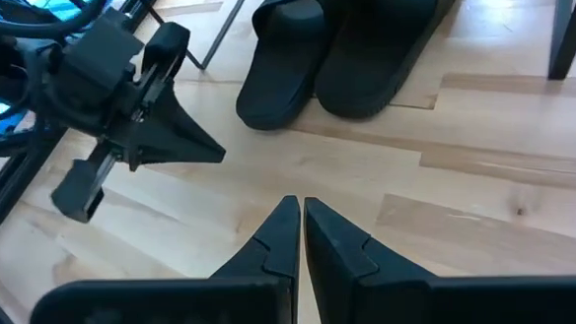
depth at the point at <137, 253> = 361 millimetres
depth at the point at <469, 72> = 301 millimetres
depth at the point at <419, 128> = 296 millimetres
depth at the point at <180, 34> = 271 millimetres
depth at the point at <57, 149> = 543 millimetres
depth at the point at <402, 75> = 312 millimetres
